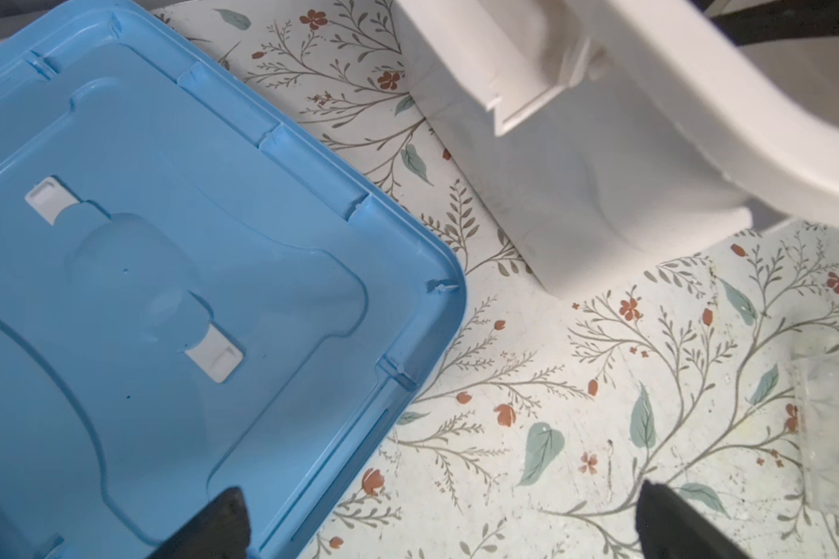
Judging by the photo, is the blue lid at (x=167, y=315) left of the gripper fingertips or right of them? left
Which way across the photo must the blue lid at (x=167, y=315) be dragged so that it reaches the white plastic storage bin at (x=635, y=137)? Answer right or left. right
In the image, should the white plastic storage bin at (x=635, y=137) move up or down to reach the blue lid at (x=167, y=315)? down
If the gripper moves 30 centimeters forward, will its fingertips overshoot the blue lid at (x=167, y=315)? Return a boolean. true
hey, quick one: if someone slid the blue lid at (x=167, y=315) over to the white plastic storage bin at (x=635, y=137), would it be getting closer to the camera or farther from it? closer
